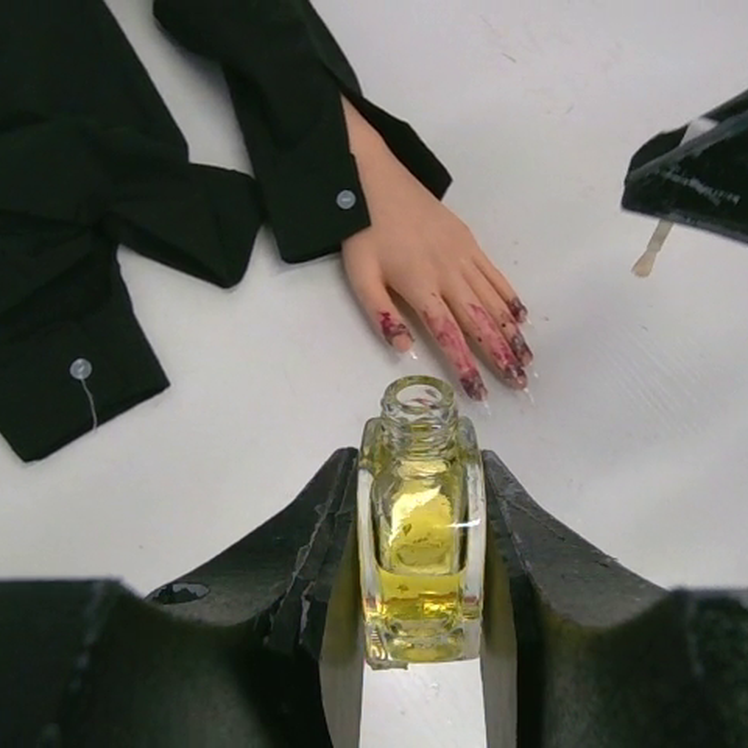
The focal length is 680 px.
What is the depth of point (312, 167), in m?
0.435
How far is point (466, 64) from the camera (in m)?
0.547
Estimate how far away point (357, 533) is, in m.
0.107
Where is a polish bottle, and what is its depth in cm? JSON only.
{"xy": [419, 458], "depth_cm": 11.5}
